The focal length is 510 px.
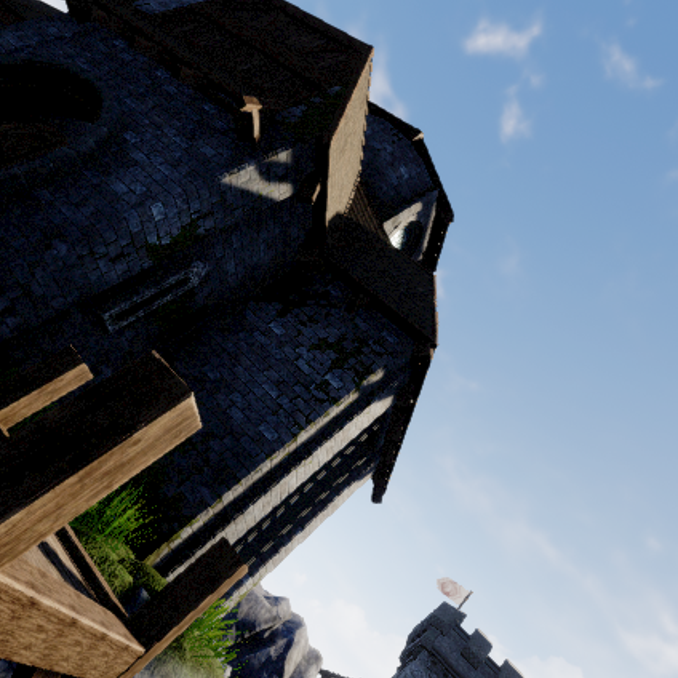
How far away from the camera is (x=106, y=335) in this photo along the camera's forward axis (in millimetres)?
8271

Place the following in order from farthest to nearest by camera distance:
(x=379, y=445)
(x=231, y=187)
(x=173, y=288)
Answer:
(x=379, y=445) > (x=173, y=288) > (x=231, y=187)

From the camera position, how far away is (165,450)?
100 inches

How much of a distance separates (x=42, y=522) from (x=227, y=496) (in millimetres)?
6027

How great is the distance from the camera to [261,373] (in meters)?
9.22

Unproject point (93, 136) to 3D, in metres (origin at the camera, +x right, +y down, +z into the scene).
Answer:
(-3.64, -3.02, 7.69)

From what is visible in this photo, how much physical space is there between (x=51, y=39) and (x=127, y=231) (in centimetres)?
569

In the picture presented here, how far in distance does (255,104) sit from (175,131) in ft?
5.62

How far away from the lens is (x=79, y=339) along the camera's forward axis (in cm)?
798

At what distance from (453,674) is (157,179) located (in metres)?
37.2

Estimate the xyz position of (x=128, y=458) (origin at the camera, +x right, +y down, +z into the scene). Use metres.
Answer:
(-0.95, 0.54, 2.36)

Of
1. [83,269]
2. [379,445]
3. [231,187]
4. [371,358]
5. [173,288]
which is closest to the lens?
[83,269]

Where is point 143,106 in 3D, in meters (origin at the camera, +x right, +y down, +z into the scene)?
(-3.32, -3.95, 8.74)

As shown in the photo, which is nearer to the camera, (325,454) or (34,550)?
(34,550)

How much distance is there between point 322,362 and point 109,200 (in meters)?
4.34

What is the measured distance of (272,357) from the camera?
9434mm

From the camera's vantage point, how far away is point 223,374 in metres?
9.15

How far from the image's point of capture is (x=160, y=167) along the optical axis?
7.69 meters

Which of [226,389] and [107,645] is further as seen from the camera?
[226,389]

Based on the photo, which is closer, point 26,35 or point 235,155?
point 235,155

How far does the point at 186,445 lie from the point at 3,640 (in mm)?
5754

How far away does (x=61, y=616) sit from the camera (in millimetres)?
2889

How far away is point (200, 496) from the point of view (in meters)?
7.83
